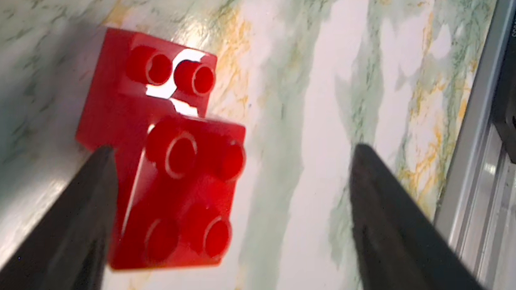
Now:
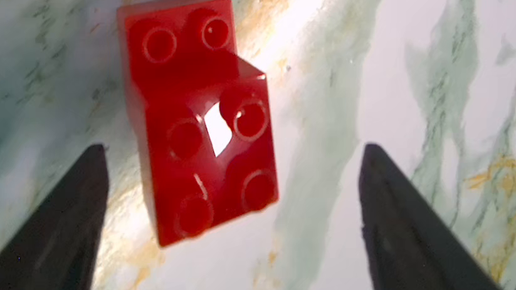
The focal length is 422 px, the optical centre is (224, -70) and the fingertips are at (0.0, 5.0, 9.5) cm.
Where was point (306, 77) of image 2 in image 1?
[263, 112]
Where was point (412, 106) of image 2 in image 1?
[340, 131]
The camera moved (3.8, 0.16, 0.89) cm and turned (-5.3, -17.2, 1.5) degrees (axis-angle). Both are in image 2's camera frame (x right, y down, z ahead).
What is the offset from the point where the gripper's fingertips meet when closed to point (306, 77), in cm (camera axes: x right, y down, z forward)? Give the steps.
In image 1: (263, 112)
Lens distortion: small
Corrected for the turn = (263, 112) rotated by (5.3, 17.2, -1.5) degrees = (399, 76)
Shift in x = 399 − 306 = 93 px
Pixels from centre = 399 − 224 = 175 px
Depth = (focal length × move right − pixels from centre × move ahead) / shift = (422 × 3.8 − 175 × 0.89) / 93 = (1603.6 − 155.75) / 93 = 1447.85 / 93 = 15.6 cm
Right of the camera ≈ 3.0 cm
Down from the camera ≈ 5.1 cm
Offset = (right, down, depth) − fingertips = (3.0, 5.1, 15.6) − (0.0, 5.0, 9.5) = (3.0, 0.1, 6.1) cm
Would the fingertips close on that exact spot? no
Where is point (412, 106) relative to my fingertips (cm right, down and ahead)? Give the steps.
In image 1: (340, 131)
Lens distortion: small
Corrected for the turn = (340, 131) rotated by (5.3, 17.2, -1.5) degrees = (491, 104)
Shift in x = 491 − 412 = 79 px
Pixels from centre = 491 − 224 = 267 px
Depth = (focal length × move right − pixels from centre × move ahead) / shift = (422 × 3.8 − 267 × 0.89) / 79 = (1603.6 − 237.63) / 79 = 1365.97 / 79 = 17.3 cm
Right of the camera ≈ 7.6 cm
Down from the camera ≈ 6.7 cm
Offset = (right, down, depth) − fingertips = (7.6, 6.7, 17.3) − (0.0, 5.0, 9.5) = (7.6, 1.7, 7.8) cm
Would the fingertips close on that exact spot? no
